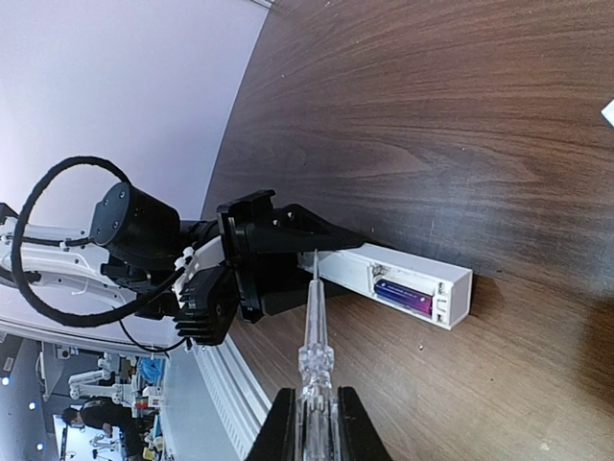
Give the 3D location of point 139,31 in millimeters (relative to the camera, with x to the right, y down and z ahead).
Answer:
(-423, -484, 621)

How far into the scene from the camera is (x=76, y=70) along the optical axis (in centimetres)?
56.7

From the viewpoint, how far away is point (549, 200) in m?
0.140

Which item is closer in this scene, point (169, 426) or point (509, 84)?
point (509, 84)

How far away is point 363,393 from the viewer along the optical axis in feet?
0.733

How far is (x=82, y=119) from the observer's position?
0.603 metres

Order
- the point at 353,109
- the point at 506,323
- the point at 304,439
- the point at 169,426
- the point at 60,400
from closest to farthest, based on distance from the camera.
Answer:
1. the point at 304,439
2. the point at 506,323
3. the point at 353,109
4. the point at 169,426
5. the point at 60,400

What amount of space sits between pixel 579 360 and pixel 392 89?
24.7 centimetres

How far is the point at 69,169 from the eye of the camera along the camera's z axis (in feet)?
2.001

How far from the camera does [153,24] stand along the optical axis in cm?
63.2

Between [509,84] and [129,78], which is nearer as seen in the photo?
[509,84]

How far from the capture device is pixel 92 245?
0.304 metres

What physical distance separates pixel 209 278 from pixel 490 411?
0.182m

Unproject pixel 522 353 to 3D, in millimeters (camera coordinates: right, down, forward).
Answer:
(109, 65, 136)

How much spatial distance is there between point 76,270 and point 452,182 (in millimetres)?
380

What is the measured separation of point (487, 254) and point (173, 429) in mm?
865

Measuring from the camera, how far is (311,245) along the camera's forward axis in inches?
8.74
